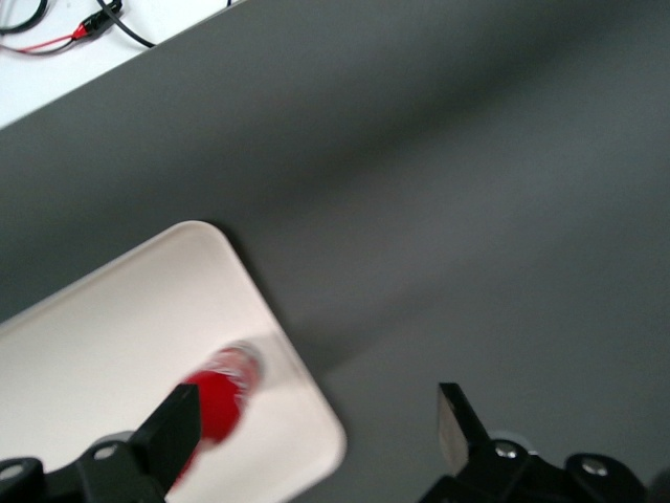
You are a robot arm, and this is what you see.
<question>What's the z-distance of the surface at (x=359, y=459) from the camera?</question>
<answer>Roughly 37.8 cm.</answer>
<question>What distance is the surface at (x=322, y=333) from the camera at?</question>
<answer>The depth is 38.0 cm.</answer>
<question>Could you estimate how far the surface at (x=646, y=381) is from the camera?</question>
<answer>The surface at (x=646, y=381) sits about 39.6 cm away.</answer>
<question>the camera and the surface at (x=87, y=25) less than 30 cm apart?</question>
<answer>No</answer>
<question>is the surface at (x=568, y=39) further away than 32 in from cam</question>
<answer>No</answer>
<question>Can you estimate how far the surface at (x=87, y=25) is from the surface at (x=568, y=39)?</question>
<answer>Estimated: 46.8 cm.</answer>
